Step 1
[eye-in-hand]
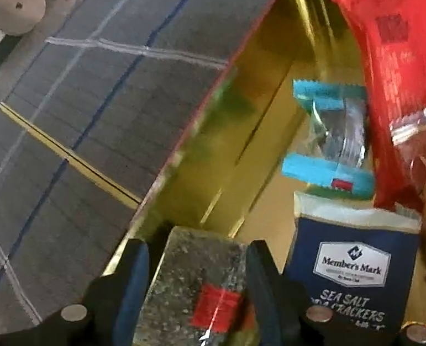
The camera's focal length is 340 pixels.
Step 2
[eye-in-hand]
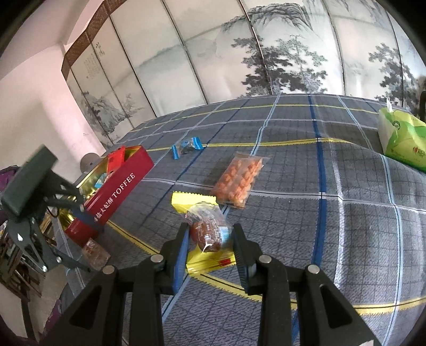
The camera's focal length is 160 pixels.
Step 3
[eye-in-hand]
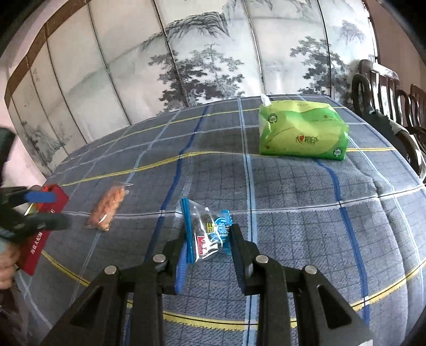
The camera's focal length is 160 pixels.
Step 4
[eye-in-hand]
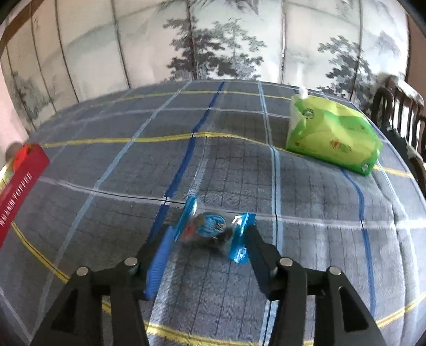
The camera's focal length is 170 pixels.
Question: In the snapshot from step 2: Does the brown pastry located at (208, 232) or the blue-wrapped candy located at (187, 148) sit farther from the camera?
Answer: the blue-wrapped candy

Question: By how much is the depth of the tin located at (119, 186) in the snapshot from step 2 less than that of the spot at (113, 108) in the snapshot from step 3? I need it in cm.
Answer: 70.4 centimeters

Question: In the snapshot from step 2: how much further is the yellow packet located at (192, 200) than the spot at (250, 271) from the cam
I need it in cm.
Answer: 5.3 centimeters

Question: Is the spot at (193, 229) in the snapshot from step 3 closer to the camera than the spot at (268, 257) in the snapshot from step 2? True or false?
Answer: false

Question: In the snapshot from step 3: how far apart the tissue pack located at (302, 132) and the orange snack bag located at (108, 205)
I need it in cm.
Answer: 28.8 centimeters

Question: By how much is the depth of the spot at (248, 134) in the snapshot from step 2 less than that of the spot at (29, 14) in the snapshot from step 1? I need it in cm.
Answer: 194.8 centimeters

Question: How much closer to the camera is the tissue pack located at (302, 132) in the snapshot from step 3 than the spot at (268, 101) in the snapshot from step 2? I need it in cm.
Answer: 25.2 centimeters

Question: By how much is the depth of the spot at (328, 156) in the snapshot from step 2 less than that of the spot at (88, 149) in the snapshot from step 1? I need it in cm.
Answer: 7.0 centimeters

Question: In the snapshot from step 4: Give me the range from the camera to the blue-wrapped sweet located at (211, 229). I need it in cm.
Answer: 11.4 centimeters

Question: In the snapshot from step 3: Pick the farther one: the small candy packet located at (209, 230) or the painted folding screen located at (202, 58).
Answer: the painted folding screen

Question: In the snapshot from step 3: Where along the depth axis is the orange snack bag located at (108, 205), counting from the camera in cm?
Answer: 20.5 centimeters

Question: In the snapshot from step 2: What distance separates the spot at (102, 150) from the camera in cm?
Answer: 274.3 centimeters

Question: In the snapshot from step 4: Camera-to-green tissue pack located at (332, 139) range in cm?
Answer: 16.6 centimeters

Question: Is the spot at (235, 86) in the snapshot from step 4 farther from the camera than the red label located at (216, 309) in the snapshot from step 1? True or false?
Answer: true

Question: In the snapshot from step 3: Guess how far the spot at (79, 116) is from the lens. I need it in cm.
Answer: 95.0 centimeters

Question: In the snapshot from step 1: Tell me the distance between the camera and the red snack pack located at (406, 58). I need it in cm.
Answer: 12.2 centimeters

